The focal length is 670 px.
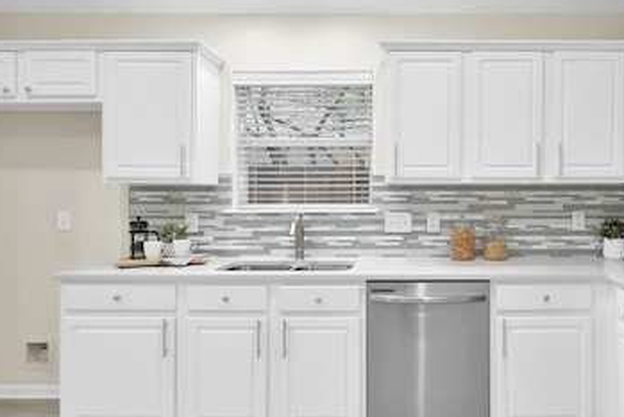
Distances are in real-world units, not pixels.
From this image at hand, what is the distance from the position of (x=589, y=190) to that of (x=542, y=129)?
624 mm

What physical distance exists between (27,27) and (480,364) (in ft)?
11.3

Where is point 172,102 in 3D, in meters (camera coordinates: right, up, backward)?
(-0.76, 0.59, -3.82)

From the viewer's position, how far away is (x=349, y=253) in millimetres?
4212

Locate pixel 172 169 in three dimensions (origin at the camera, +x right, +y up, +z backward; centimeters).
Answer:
(-76, 22, -383)

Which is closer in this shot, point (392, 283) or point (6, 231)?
point (392, 283)

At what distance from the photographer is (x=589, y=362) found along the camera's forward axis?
130 inches

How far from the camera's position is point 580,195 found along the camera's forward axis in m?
4.02

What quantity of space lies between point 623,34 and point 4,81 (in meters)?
3.70

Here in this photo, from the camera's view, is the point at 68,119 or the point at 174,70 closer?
the point at 174,70

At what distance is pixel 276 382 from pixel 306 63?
195cm

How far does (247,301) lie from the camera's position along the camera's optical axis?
3517 mm

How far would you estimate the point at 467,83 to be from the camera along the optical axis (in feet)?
12.2

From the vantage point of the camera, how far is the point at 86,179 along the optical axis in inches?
177

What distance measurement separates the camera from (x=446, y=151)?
3767mm

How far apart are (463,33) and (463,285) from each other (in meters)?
1.65

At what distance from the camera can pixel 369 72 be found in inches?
164

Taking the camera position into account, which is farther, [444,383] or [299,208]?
[299,208]

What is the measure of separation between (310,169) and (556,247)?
1.65 meters

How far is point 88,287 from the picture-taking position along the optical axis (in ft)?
11.8

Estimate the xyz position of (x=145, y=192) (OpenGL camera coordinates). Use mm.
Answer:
(-1036, 104, -4366)
